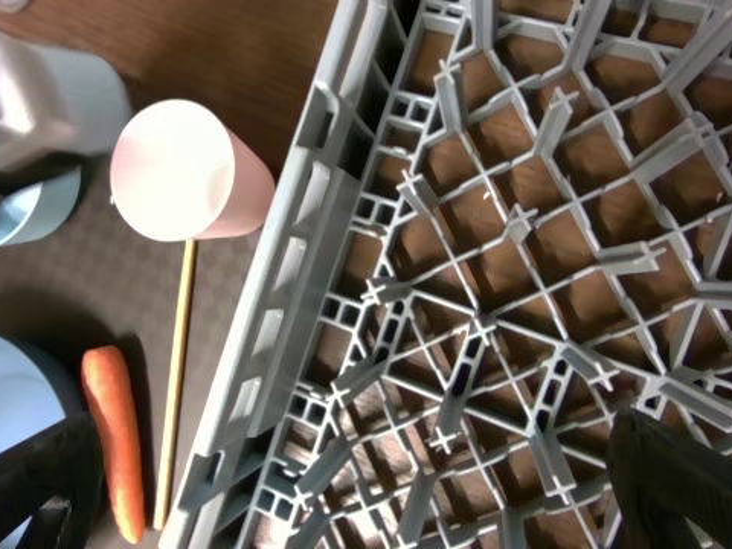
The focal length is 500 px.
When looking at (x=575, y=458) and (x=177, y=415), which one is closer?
(x=575, y=458)

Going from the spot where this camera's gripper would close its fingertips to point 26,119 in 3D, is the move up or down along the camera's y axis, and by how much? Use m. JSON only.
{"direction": "up", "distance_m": 0.094}

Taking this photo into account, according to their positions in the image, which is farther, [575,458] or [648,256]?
[575,458]

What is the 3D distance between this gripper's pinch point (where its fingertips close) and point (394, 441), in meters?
0.234

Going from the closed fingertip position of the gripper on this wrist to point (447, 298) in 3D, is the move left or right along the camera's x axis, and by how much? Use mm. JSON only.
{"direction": "right", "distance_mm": 52}

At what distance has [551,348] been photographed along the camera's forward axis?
29.1 centimetres

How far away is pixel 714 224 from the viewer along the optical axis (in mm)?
271

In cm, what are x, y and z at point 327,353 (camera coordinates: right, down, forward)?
(-2.6, 5.2, 32.8)

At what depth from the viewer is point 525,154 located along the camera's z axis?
290 millimetres

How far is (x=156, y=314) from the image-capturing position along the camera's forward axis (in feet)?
1.176

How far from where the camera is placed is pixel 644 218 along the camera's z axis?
28.3 centimetres

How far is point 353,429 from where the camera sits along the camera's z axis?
0.324 m

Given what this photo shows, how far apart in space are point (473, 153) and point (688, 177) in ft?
0.390

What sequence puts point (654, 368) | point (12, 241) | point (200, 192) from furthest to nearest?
point (12, 241), point (200, 192), point (654, 368)

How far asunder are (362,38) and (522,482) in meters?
0.268

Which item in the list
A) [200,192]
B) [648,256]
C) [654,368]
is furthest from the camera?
[200,192]

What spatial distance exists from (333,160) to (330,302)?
0.099 meters

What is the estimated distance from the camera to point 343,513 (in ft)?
1.041

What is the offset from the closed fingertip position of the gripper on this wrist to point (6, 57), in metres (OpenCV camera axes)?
(-0.133, -0.116, 0.086)

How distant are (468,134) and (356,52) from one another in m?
0.091

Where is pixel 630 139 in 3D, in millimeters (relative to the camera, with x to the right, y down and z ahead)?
(152, -78, 285)

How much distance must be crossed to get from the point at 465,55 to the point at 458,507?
27.8 centimetres

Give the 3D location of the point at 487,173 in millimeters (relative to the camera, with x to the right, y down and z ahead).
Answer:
(71, -60, 293)

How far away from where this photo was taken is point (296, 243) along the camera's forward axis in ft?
0.841

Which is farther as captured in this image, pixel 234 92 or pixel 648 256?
pixel 234 92

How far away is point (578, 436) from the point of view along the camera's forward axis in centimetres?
28.6

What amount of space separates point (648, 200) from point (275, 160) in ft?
0.762
